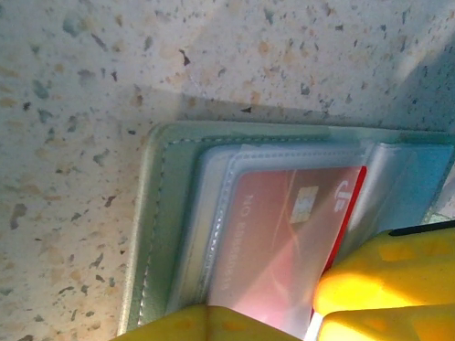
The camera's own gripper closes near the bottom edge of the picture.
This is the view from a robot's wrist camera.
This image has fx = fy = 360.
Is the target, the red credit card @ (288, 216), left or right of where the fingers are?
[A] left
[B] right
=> B
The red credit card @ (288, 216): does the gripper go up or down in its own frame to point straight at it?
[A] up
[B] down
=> A
